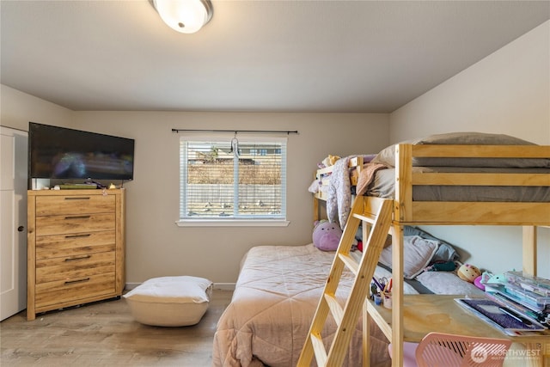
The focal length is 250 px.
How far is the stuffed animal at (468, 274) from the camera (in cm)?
178.1
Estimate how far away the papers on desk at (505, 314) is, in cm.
109.0
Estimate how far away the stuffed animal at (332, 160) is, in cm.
239.6
